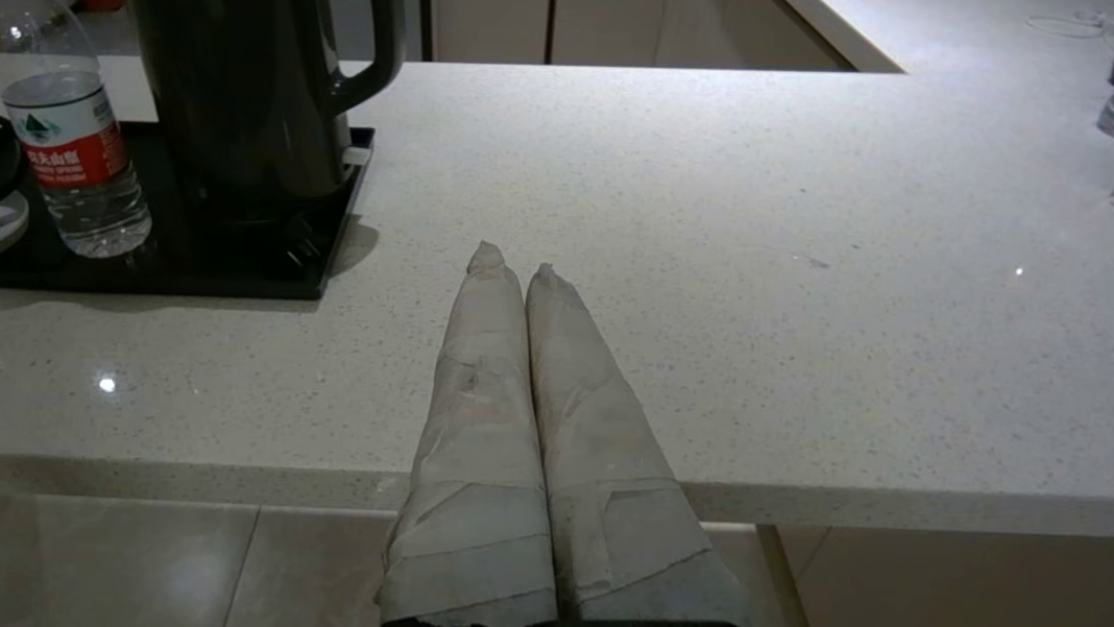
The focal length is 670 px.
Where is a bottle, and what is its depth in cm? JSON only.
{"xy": [32, 35], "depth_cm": 40.1}
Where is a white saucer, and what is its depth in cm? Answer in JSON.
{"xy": [15, 210], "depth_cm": 48.9}
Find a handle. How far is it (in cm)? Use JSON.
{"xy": [358, 88], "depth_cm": 48.2}
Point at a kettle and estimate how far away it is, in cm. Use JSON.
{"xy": [256, 95], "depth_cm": 44.5}
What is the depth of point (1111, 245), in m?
0.51
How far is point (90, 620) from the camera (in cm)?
110.7
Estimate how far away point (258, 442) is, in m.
0.36
